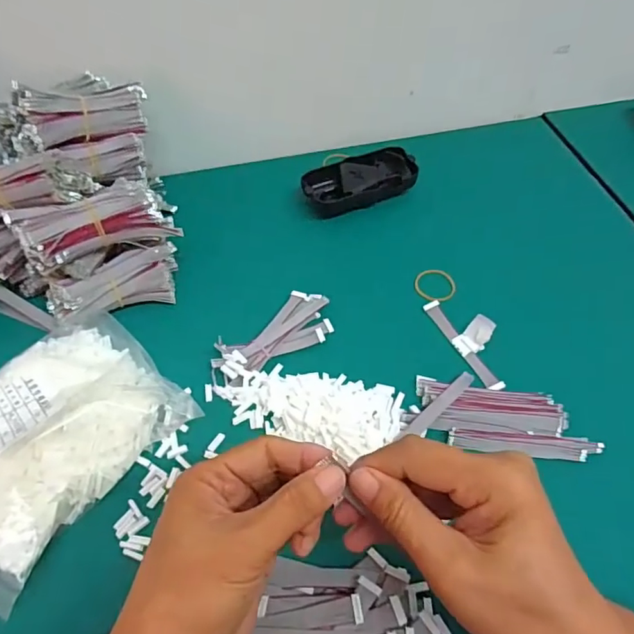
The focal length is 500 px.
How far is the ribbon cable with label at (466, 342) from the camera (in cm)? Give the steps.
Endpoints: (434, 300), (504, 388)
Actual size ≈ 8.6 cm
Apparent size = sqrt((504 - 434)^2 + (388 - 300)^2) = 112 px
Distance from the camera = focal length * actual size / apparent size = 500 * 8.6 / 112 = 38.4 cm
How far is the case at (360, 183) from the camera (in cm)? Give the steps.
Endpoints: (306, 200), (415, 161)
Actual size ≈ 11.2 cm
Apparent size = sqrt((415 - 306)^2 + (200 - 161)^2) = 116 px
Distance from the camera = focal length * actual size / apparent size = 500 * 11.2 / 116 = 48.3 cm
